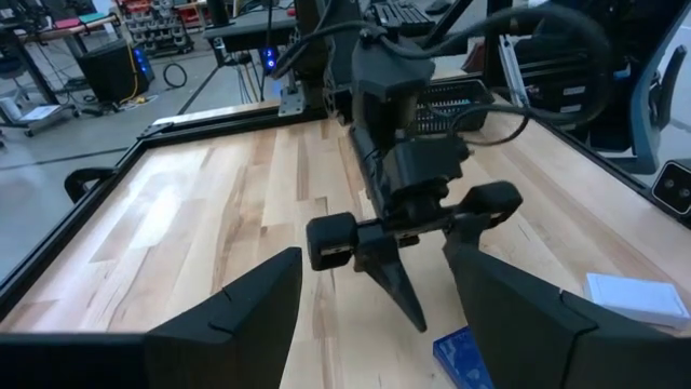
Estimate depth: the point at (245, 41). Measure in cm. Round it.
99 centimeters
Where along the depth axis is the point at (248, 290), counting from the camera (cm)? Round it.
7 centimeters
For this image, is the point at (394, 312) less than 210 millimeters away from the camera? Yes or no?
no
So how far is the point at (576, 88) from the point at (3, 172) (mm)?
4042 millimeters
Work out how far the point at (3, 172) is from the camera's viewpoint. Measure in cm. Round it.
293 centimeters
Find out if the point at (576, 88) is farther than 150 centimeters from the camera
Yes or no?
no
